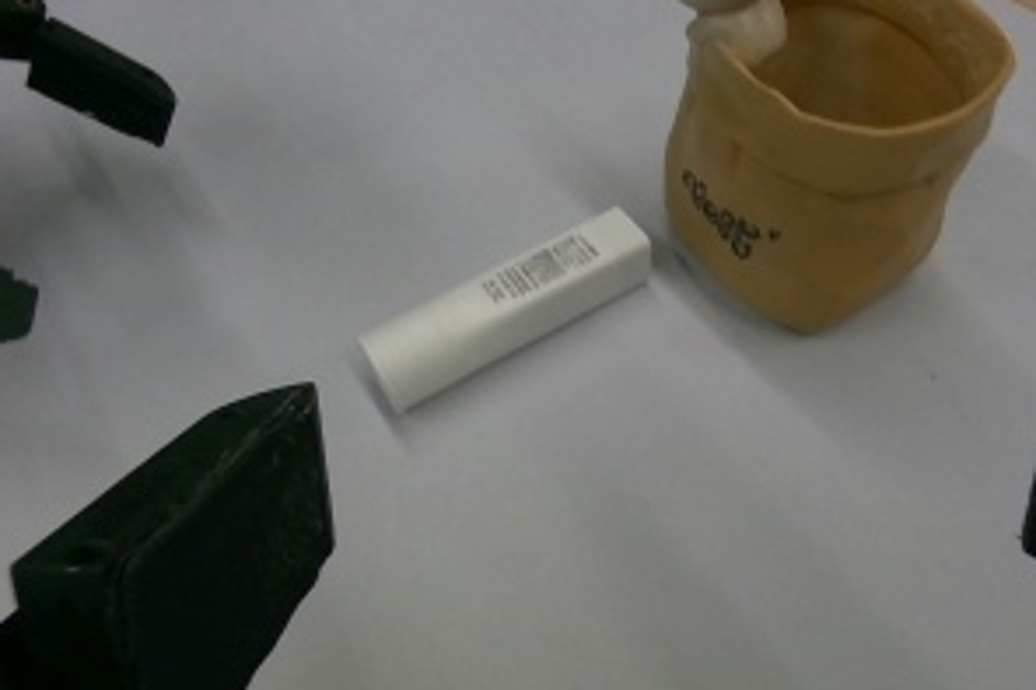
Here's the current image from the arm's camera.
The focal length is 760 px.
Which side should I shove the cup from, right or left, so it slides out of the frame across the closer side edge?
left
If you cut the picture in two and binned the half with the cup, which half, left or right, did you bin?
right
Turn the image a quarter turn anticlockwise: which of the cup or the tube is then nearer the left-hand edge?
the cup
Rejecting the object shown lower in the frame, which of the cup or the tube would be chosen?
the cup
